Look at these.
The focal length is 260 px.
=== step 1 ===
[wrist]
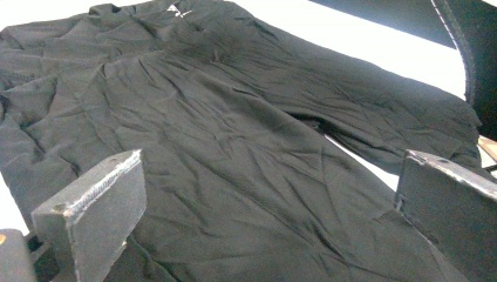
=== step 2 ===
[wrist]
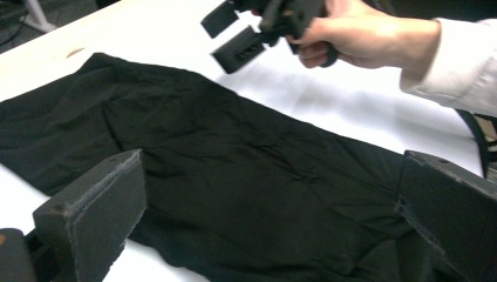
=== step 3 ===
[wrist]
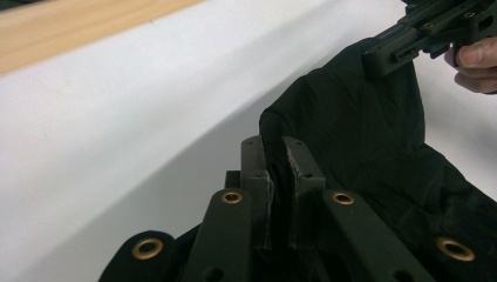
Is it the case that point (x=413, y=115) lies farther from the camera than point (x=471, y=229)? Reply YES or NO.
YES

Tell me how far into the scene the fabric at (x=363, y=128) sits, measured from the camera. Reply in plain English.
Its depth is about 20.3 centimetres.

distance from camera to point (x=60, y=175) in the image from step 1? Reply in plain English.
Looks like 15.3 centimetres.

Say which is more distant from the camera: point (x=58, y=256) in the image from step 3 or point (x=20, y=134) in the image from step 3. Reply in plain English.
Looks like point (x=20, y=134) in the image from step 3.

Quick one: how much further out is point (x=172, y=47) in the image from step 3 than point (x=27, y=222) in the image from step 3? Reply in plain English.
Point (x=172, y=47) in the image from step 3 is 9.9 centimetres farther back.

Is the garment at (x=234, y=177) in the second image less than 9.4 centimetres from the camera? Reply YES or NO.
NO

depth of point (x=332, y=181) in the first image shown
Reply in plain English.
Maybe 18.7 centimetres.

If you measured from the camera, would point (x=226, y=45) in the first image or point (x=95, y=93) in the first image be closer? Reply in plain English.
Point (x=95, y=93) in the first image.

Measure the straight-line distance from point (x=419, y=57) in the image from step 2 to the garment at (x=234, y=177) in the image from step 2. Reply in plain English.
I'd say 21.0 centimetres.

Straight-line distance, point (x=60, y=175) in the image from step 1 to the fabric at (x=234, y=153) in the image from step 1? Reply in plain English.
It comes to 11.2 centimetres.

